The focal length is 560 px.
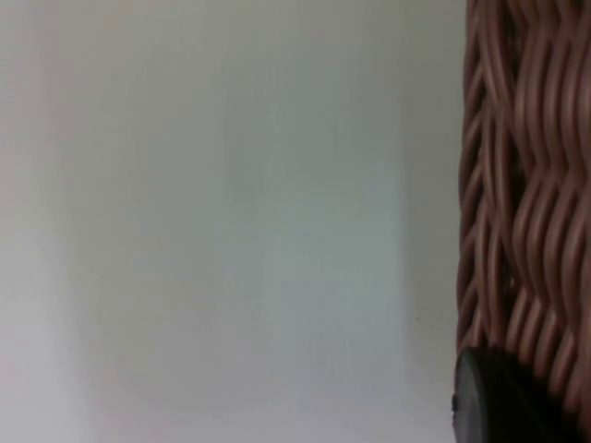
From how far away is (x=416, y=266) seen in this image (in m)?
0.264

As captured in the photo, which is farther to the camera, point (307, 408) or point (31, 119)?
point (307, 408)

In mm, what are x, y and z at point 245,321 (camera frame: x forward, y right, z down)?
(238, -23, 38)

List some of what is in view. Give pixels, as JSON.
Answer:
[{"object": "weave", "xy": [526, 185]}]

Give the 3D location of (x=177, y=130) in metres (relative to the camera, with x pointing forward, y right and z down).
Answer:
(0.214, -0.046, -0.038)

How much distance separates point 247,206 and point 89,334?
7.8cm

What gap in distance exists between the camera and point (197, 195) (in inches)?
8.71

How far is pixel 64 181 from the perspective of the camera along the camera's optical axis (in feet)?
0.668

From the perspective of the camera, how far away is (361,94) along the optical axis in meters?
0.239

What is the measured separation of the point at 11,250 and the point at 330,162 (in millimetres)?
126

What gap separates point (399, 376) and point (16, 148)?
19.3 centimetres

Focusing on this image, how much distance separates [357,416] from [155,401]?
9.6cm

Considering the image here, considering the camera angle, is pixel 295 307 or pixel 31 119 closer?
pixel 31 119

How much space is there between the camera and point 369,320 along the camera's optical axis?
26.2 cm

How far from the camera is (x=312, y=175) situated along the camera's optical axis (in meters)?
0.237

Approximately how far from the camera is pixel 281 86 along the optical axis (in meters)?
0.226

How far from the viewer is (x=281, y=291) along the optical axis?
0.791 ft
